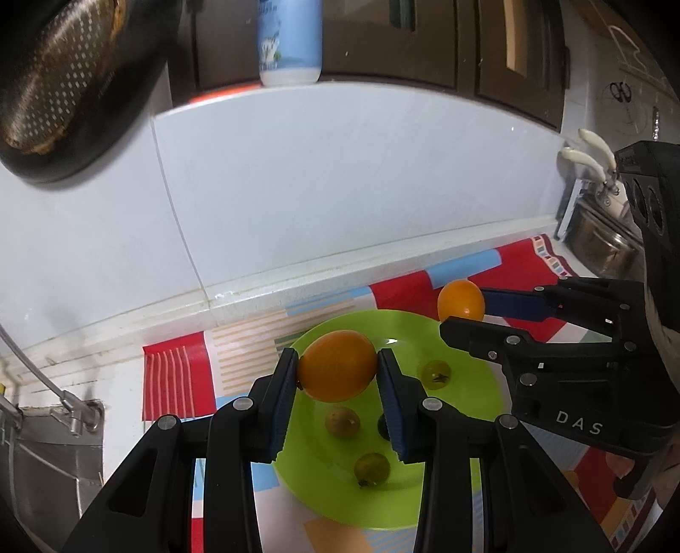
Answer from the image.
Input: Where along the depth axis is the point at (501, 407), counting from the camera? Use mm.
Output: 187
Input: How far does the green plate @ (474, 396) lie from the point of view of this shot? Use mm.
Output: 206
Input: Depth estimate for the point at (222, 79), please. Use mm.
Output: 182
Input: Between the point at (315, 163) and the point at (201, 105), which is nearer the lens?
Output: point at (201, 105)
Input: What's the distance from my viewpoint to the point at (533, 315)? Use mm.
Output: 123
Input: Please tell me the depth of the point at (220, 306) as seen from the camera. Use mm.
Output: 265
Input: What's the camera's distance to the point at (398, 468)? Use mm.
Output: 171
